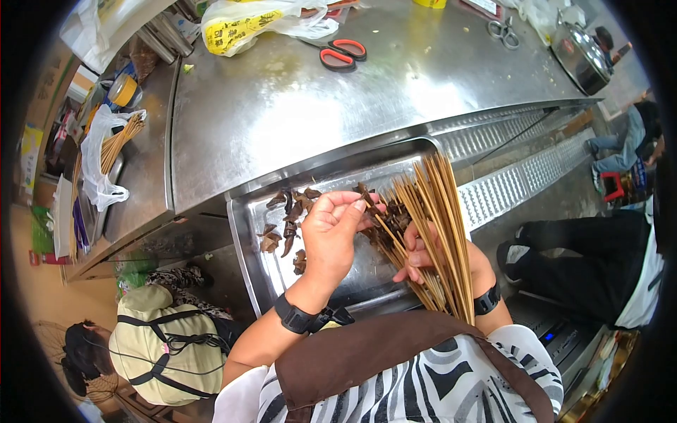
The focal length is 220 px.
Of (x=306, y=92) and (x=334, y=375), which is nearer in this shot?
(x=334, y=375)

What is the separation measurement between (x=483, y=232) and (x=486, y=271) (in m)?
0.94

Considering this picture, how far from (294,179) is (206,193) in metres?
0.16

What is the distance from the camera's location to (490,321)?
24.8cm

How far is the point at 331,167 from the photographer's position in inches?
15.43

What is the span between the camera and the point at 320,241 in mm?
237

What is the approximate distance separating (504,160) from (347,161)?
120.9 centimetres

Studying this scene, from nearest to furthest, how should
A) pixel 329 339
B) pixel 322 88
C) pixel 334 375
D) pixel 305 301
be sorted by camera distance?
pixel 334 375 < pixel 329 339 < pixel 305 301 < pixel 322 88

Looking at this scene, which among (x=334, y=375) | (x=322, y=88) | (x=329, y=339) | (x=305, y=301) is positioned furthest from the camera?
(x=322, y=88)

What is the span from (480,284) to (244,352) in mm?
351

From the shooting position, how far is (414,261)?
0.26 m

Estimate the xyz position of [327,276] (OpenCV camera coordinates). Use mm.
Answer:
(-15, 82, 237)

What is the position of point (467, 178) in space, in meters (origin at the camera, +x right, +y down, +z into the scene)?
(0.708, -0.148, 1.062)

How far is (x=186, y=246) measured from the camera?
944 millimetres

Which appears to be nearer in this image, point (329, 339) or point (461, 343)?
point (461, 343)

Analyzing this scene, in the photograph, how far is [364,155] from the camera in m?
0.39

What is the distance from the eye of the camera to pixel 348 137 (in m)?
0.29

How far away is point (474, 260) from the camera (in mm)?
244

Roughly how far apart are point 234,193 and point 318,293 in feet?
0.76

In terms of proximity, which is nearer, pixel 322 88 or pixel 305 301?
pixel 305 301

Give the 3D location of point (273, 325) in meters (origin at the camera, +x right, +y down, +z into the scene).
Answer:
(-0.087, 0.156, 0.242)

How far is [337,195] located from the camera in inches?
10.42

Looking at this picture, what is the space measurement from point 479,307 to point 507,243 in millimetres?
1061
